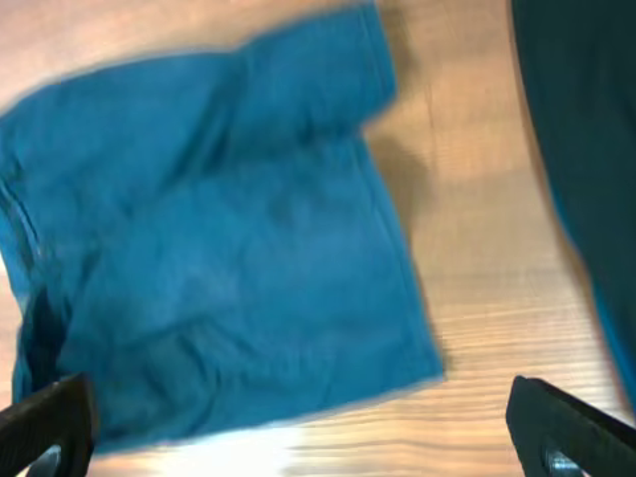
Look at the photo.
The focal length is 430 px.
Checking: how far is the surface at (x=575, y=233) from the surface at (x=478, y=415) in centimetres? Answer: 18.2 cm
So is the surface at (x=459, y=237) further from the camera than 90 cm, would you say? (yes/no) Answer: no
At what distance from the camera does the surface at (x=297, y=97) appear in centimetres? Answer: 40.5 cm
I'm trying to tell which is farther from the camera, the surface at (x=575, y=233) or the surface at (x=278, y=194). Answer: the surface at (x=278, y=194)
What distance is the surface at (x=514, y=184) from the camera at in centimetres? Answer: 37.1 cm
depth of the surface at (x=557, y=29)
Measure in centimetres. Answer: 34.3 cm
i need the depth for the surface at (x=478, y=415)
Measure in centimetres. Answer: 39.3 cm
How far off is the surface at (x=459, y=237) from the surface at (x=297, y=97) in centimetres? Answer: 19.8 cm
